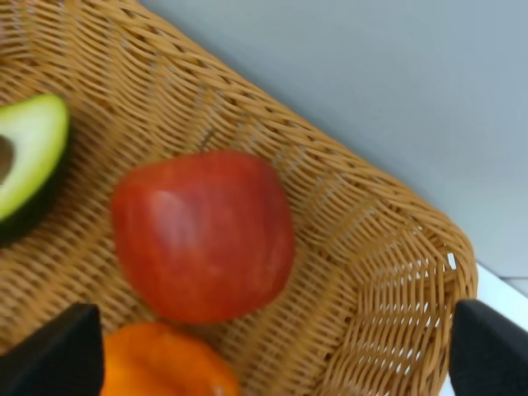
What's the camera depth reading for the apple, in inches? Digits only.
7

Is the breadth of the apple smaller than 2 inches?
no

